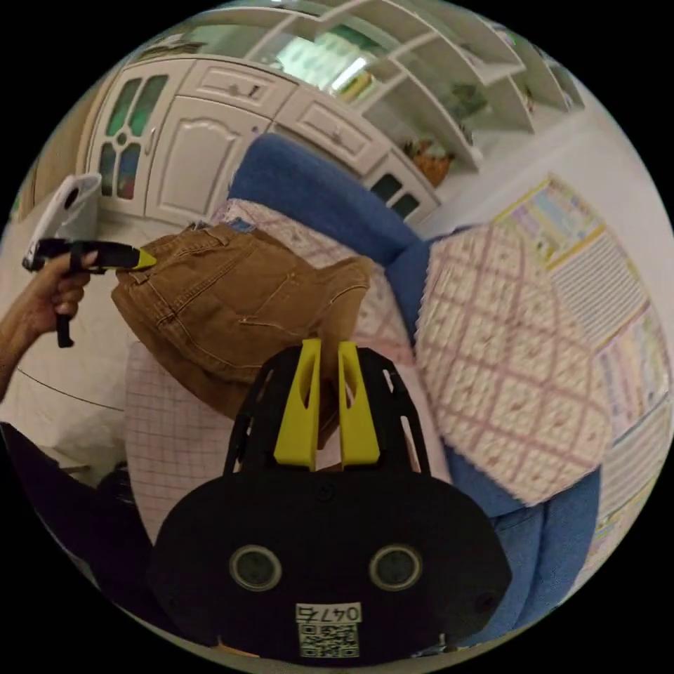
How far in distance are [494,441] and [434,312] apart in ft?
2.47

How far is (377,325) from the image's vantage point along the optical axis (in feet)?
3.44

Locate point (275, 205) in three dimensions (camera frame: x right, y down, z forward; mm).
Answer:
(-366, -786, 938)

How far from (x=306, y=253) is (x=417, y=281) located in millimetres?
696

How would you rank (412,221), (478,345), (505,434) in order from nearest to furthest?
(505,434), (478,345), (412,221)

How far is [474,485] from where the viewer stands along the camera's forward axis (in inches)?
27.55

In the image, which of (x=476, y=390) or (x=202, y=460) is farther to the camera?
(x=476, y=390)

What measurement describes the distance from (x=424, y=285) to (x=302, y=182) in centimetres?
92.6

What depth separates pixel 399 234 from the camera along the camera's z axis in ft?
4.15

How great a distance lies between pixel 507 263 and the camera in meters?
0.88

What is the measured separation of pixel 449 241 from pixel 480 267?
0.951 ft

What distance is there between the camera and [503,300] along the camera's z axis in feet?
2.81

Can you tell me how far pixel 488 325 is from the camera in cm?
86.7

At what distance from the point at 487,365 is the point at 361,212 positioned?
44.37 inches

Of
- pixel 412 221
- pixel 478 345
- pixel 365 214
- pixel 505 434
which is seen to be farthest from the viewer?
pixel 412 221

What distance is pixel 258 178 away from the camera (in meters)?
0.79

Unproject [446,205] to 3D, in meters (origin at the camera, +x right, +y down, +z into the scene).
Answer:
(1.119, -1.426, 1.578)

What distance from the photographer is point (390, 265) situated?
1413mm

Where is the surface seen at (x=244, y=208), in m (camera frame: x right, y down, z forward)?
(-0.495, -0.697, 0.822)

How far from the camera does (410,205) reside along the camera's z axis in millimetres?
1610

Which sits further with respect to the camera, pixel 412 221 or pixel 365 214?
pixel 412 221

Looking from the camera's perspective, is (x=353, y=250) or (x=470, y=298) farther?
(x=353, y=250)

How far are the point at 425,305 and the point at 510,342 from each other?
523 millimetres
